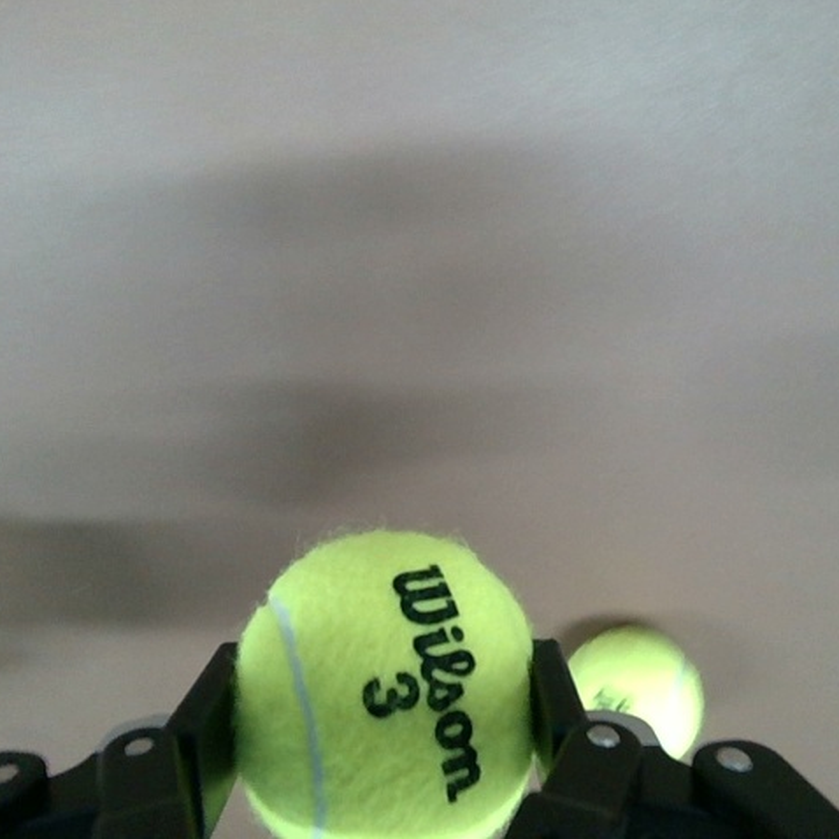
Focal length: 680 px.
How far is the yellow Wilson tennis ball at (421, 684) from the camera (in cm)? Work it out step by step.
Real size ≈ 5.8 cm
Opposite edges: (237, 684), (529, 684)
Size in pixels = 529 - 237 = 292 px
Depth = focal length * real size / size in pixels = 680 * 5.8 / 292 = 13.5 cm
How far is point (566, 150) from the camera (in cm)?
27.9
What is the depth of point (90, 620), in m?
0.415
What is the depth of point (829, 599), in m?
0.345
